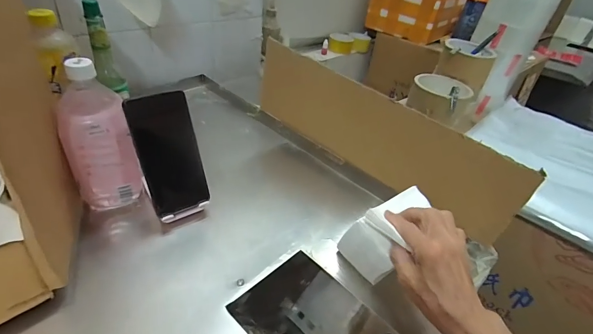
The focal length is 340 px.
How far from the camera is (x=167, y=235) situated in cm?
46.5

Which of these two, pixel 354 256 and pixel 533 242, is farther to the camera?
pixel 533 242

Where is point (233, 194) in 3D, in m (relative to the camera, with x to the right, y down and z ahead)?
(-0.097, 0.042, 0.519)

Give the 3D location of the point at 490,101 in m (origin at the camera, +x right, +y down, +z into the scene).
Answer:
(0.410, -0.139, 0.709)

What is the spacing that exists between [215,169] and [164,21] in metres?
0.362

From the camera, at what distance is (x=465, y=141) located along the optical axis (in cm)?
42.9

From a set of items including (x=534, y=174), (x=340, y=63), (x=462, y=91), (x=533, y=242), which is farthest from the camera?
(x=340, y=63)

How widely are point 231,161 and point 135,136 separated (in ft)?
0.581

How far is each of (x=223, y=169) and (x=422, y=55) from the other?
908 millimetres

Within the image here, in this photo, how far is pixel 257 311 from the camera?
53.1 cm

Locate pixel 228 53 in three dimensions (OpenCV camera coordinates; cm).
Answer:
(-16.9, -28.0, 83.1)

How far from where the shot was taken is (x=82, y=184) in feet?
1.457

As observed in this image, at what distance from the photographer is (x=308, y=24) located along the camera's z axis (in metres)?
1.127

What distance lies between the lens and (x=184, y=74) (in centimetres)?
76.0

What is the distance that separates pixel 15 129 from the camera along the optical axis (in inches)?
11.62

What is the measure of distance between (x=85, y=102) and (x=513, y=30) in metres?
0.707

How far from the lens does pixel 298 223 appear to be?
0.498m

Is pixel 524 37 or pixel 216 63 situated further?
pixel 216 63

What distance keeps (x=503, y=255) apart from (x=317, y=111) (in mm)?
394

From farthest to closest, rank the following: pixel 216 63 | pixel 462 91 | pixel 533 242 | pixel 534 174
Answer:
1. pixel 216 63
2. pixel 462 91
3. pixel 533 242
4. pixel 534 174

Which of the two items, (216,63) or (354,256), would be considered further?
(216,63)

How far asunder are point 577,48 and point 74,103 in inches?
80.48

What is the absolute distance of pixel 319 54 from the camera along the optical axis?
3.796 feet
